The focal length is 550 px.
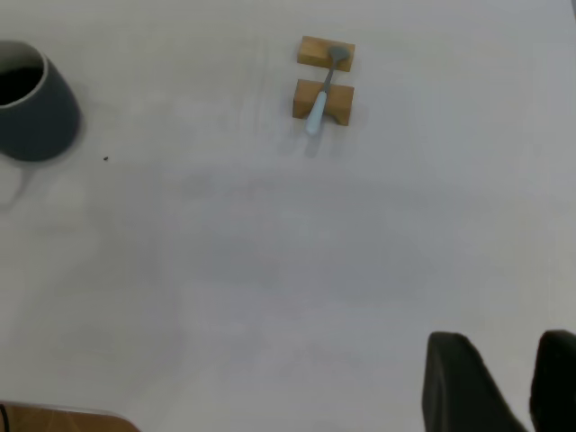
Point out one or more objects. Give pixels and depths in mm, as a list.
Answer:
- spoon [317, 112]: 571 mm
- cup [36, 118]: 516 mm

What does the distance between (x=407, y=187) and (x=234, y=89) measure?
0.224 metres

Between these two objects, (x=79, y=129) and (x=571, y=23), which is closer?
(x=79, y=129)

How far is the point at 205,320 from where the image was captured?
490mm

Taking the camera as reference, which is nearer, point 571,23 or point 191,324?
point 191,324

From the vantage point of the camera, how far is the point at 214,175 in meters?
0.566

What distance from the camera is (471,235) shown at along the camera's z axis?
1.783 ft

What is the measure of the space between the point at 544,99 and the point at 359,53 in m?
0.219

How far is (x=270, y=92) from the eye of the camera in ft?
2.048

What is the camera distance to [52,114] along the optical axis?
522mm

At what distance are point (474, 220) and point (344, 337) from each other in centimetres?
18.5

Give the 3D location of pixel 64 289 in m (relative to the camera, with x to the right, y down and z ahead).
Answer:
(-0.198, 0.062, 0.500)

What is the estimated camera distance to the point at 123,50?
0.646 metres

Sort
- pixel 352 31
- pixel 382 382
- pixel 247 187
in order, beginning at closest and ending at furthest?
1. pixel 382 382
2. pixel 247 187
3. pixel 352 31

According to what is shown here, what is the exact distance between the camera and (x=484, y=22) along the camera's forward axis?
0.693 meters

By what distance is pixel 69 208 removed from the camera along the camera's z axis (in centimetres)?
54.1

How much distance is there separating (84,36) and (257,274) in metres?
0.370

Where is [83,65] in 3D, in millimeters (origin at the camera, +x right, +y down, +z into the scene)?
(-229, -178, 632)
